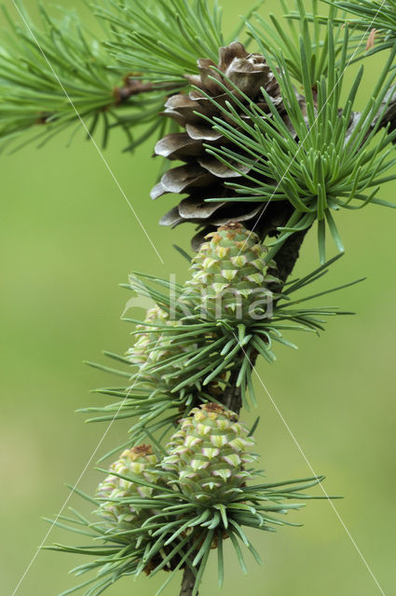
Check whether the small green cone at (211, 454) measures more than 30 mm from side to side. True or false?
False
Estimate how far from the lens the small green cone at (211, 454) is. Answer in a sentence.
The small green cone at (211, 454) is at a depth of 16.2 cm.
